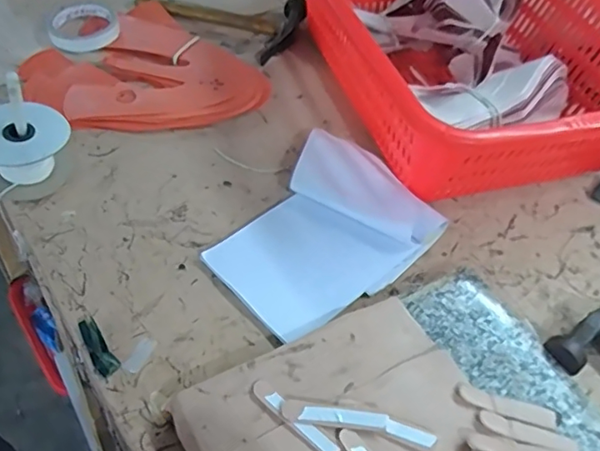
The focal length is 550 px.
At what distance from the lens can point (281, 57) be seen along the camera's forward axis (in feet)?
2.405

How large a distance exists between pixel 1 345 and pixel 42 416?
0.674 ft

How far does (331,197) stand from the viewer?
555mm

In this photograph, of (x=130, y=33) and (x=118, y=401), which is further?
(x=130, y=33)

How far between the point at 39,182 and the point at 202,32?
32.4 centimetres

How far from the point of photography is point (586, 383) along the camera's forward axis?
19.61 inches

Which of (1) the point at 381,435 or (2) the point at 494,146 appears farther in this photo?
(2) the point at 494,146

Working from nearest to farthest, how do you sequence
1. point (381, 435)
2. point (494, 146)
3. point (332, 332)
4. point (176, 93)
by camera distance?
point (381, 435), point (332, 332), point (494, 146), point (176, 93)

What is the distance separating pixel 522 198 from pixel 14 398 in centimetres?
101.2

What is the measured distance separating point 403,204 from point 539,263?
0.494ft

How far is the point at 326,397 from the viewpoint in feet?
1.407

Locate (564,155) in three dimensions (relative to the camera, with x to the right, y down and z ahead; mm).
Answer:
(267, -71, 594)

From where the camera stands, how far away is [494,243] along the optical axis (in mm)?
586

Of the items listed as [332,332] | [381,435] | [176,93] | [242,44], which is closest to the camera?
[381,435]

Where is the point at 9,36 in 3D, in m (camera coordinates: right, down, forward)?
(-0.368, -0.240, 0.679)

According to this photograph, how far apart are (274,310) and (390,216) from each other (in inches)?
5.92

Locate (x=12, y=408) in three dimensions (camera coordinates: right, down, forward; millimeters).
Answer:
(-584, 371, 1065)

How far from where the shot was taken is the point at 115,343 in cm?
44.8

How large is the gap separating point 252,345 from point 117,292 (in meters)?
0.129

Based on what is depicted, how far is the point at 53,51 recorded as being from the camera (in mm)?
655

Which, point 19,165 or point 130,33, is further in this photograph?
point 130,33

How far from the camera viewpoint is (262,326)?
0.487 m

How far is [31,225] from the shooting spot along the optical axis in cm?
50.8
